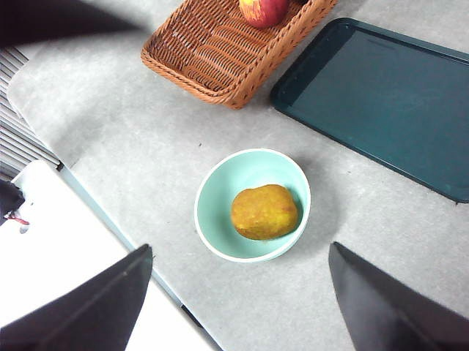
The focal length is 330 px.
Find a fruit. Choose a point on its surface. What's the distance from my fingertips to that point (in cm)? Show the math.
Where the fingertips would meet: pixel (242, 253), depth: about 12.3 cm
Fruit: pixel (264, 212), depth: about 32.8 cm
Ahead = object depth - fingertip depth = 32.8 - 12.3 = 20.5 cm
Right of the fingertips: about 2.4 cm
Down from the fingertips: about 0.8 cm
Total distance = sqrt(ahead^2 + right^2 + down^2) = sqrt(20.5^2 + 2.4^2 + 0.8^2) = 20.7 cm
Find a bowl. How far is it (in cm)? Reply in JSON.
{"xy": [251, 167], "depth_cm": 37.8}
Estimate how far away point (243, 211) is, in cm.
33.7
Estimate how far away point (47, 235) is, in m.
0.462
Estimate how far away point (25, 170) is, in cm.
53.7
